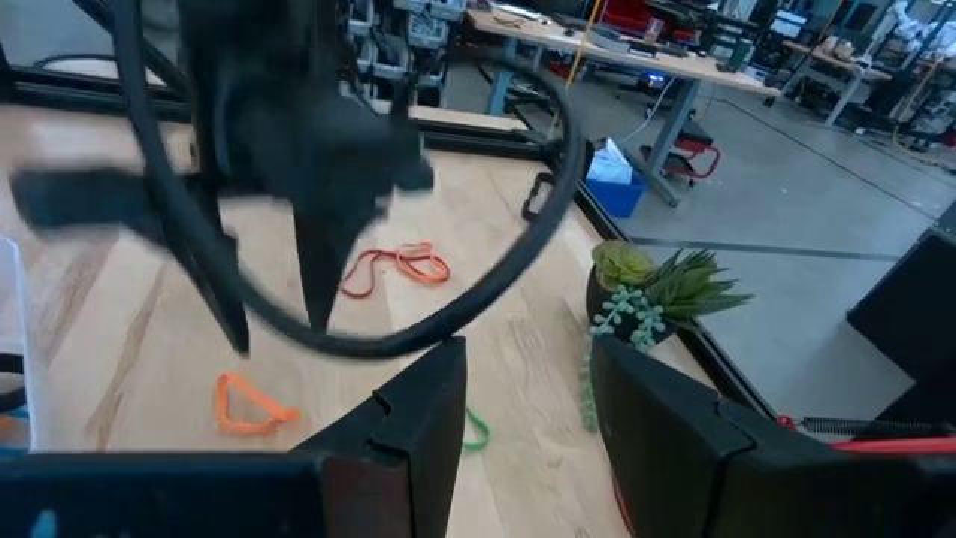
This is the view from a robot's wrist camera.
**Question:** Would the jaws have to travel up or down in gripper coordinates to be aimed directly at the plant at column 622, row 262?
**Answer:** down

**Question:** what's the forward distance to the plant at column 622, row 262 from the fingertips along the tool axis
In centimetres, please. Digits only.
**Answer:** 32.9

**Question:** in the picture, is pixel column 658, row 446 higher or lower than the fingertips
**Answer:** lower

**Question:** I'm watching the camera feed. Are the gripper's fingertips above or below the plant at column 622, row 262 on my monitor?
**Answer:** below

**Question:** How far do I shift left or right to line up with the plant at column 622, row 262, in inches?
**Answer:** right: 4.7

